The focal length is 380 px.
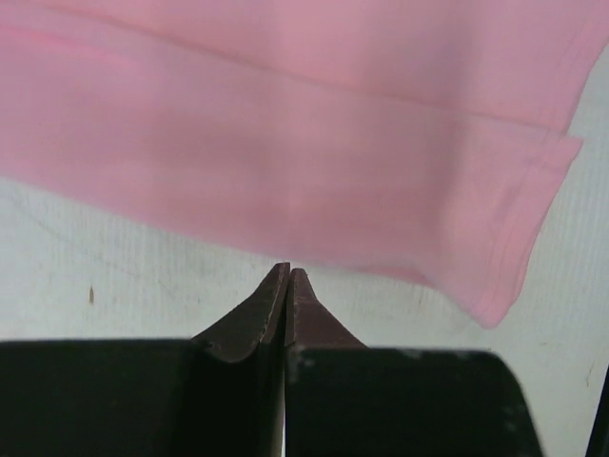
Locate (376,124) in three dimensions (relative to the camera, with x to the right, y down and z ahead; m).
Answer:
(0.044, -0.065, 0.222)

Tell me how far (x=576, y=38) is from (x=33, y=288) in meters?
0.38

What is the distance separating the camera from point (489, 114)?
216 mm

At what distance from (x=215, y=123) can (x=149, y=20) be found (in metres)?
0.07

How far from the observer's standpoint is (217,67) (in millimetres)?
224

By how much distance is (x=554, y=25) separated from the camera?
20.5 cm

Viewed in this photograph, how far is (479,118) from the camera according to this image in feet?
0.71

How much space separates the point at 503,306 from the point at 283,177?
0.16 meters

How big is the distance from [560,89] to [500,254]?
0.329 feet

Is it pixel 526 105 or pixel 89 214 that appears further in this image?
pixel 89 214

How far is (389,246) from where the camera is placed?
23.4 centimetres

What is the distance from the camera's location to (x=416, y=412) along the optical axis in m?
0.03

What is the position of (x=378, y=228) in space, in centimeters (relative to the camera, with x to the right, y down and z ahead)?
(4.7, -0.3, 23.3)

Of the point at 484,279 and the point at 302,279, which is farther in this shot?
the point at 484,279

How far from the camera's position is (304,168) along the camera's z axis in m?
0.23

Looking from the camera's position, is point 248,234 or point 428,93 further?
point 248,234

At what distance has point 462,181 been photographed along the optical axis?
224 mm

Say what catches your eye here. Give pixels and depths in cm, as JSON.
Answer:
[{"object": "pink hem", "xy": [313, 171], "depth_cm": 23.0}]
